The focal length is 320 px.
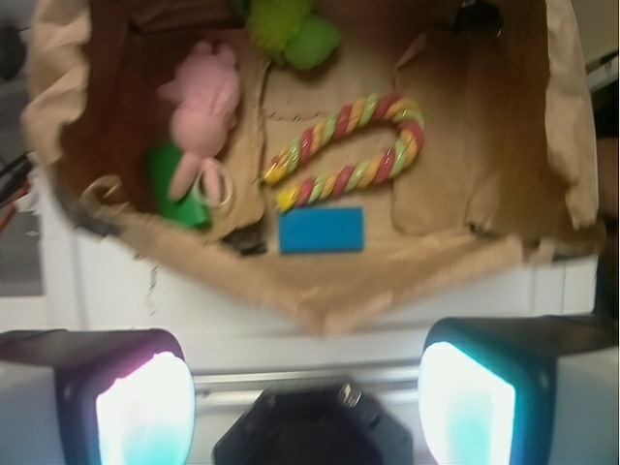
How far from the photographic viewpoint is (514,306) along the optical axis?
25.0cm

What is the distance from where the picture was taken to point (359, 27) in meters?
0.23

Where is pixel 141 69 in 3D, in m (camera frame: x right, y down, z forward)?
(-0.116, -0.128, 0.235)

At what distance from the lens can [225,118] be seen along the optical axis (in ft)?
0.71

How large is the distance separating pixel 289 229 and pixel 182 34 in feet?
0.55

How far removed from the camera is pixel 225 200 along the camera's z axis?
0.23 metres

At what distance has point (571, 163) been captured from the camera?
0.474 feet

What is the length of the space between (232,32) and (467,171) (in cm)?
20.4

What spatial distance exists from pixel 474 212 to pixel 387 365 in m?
0.14

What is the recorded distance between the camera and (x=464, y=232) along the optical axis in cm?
23.6

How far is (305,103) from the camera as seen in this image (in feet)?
0.78

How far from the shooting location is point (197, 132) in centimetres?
20.8

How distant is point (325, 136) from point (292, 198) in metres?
0.05

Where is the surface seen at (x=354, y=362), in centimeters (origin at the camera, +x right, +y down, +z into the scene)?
(4.7, 9.9, 24.9)
